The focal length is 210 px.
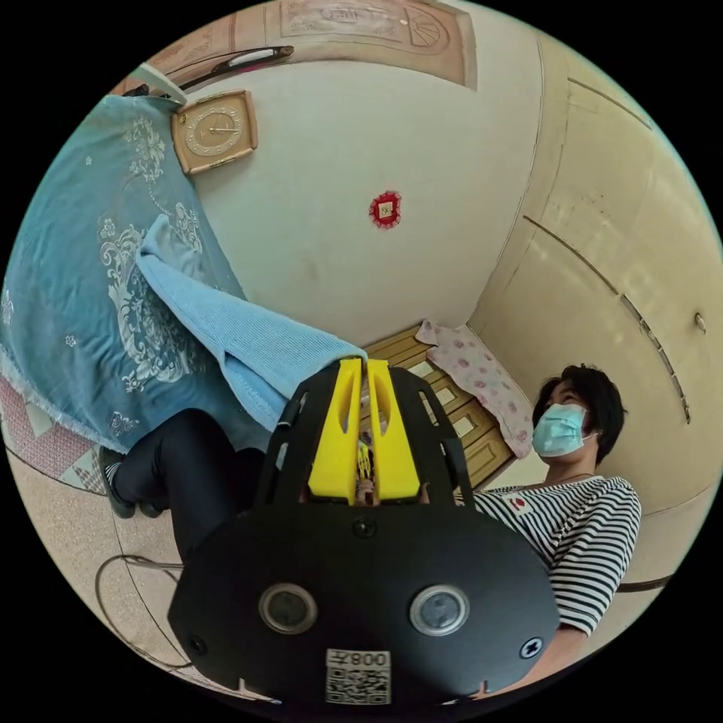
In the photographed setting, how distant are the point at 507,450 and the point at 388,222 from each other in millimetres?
2803

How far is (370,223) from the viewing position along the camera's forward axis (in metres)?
1.445

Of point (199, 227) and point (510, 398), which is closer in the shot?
point (199, 227)

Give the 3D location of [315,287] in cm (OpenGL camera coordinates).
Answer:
(-42.0, 70.1, -174.6)

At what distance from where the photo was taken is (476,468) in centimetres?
209.0

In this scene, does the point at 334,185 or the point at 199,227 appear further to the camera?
the point at 334,185

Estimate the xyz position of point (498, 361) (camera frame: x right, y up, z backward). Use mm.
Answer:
(2175, 88, -2993)

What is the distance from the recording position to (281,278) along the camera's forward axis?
1.522 meters

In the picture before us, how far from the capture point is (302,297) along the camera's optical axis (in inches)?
70.01

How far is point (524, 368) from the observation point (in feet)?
8.403

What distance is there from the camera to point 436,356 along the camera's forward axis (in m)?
2.718

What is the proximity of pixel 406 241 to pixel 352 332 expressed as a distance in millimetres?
1191

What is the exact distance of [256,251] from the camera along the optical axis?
48.99 inches

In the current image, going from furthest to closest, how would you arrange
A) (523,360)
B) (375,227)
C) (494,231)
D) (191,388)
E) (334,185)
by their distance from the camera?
1. (523,360)
2. (494,231)
3. (375,227)
4. (334,185)
5. (191,388)

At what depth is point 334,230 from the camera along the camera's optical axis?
54.46 inches

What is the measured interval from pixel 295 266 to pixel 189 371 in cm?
129.8

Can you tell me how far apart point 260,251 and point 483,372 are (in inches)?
112.80

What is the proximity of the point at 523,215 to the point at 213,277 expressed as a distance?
3.101 metres

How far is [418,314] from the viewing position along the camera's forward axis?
8.942ft

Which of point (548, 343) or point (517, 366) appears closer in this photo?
point (548, 343)

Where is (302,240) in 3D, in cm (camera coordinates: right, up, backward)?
(-44.4, 92.6, -134.7)

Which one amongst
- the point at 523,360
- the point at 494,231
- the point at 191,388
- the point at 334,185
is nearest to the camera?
the point at 191,388

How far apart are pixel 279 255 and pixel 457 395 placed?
2470 mm
